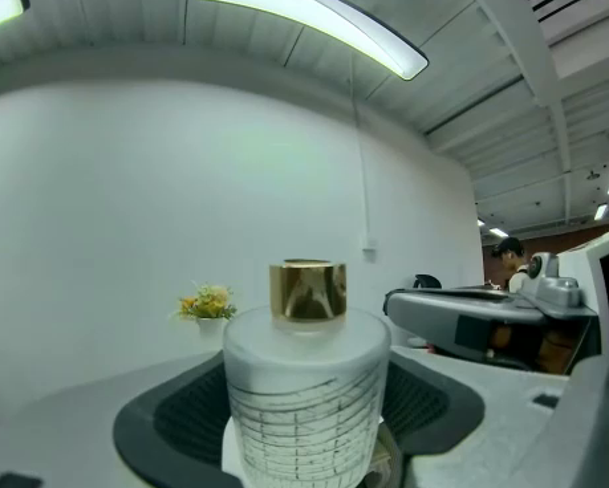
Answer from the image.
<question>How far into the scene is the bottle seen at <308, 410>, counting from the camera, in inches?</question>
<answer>1.7</answer>
